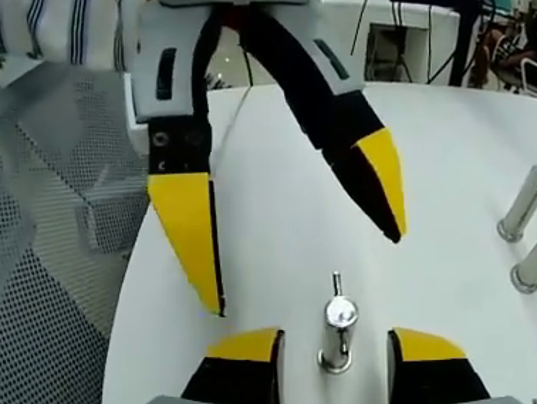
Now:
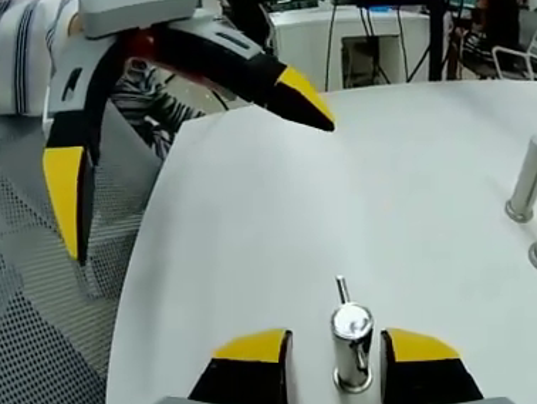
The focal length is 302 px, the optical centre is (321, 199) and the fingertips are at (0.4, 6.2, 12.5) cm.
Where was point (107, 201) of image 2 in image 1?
[115, 154]
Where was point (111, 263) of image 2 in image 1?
[120, 221]
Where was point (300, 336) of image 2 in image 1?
[290, 325]
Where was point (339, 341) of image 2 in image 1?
[329, 328]
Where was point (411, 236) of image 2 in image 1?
[407, 241]
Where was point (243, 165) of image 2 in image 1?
[265, 149]
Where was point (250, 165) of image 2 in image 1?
[271, 150]
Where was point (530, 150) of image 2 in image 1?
[529, 178]
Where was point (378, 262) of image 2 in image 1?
[374, 262]
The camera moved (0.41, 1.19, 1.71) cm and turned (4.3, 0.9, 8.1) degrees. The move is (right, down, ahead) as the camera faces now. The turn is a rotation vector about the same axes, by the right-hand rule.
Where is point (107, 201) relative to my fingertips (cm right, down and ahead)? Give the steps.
Match in image 1: (115, 154)
Lens distortion: too large to triangulate
Estimated depth ≈ 25.0 cm
Right of the camera ≈ -21.8 cm
Down from the camera ≈ 0.2 cm
Offset = (right, down, depth) − fingertips = (-21.8, 0.2, 25.0) − (0.4, 6.2, 12.5) = (-22.2, -6.0, 12.5) cm
Is that point where the fingertips would close? no
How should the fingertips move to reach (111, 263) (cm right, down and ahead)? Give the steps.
Match in image 1: (120, 221)
Lens distortion: too large to triangulate
Estimated depth ≈ 23.8 cm
Right of the camera ≈ -20.5 cm
Down from the camera ≈ 6.3 cm
Offset = (right, down, depth) − fingertips = (-20.5, 6.3, 23.8) − (0.4, 6.2, 12.5) = (-20.9, 0.1, 11.3) cm
Is that point where the fingertips would close? no
